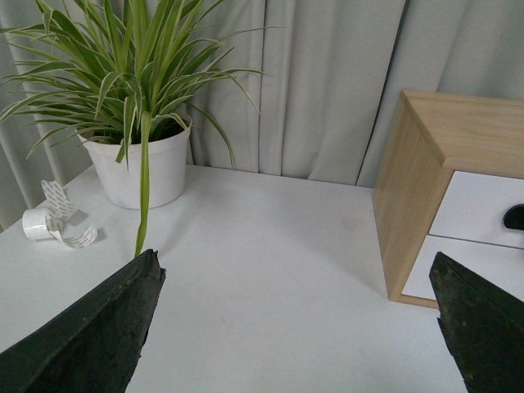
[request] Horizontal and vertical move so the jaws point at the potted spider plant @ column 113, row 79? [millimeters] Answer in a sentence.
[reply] 179 millimetres to the left and 2 millimetres up should do it.
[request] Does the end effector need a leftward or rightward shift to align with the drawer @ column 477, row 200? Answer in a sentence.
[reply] I'd say right.
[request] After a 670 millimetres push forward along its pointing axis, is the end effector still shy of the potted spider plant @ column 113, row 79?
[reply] no
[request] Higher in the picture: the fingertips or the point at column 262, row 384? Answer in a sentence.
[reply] The fingertips are higher in the picture.
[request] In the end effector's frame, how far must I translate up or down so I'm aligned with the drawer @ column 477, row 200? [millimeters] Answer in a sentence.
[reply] The up/down move of the end effector in its own frame that lines it up with the drawer @ column 477, row 200 is 95 millimetres down.
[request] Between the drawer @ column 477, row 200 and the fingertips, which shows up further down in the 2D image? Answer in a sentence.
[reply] The fingertips are further down in the 2D image.
